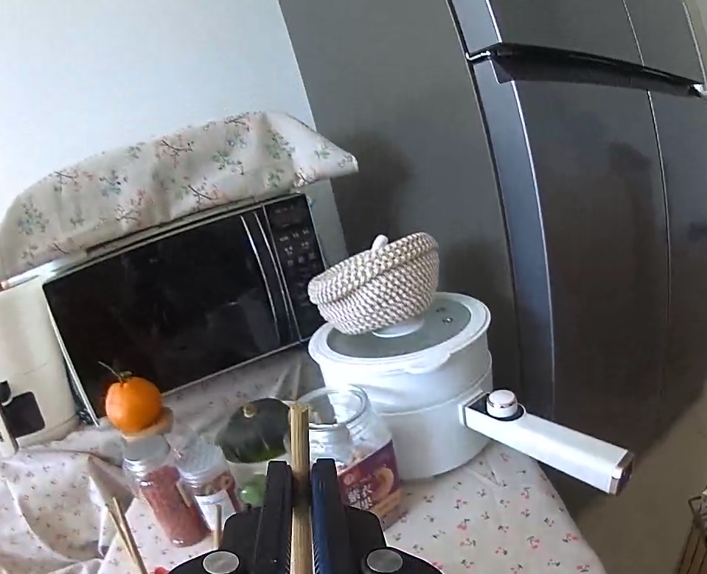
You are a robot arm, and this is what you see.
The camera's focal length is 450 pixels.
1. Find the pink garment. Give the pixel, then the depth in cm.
There isn't a pink garment in this view.
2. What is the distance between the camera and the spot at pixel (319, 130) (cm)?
101.7cm from the camera.
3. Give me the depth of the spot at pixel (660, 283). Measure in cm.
I'd estimate 73.0cm.
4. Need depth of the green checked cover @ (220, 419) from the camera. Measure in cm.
This image doesn't seem to have a green checked cover in it.
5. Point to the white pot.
(412, 400)
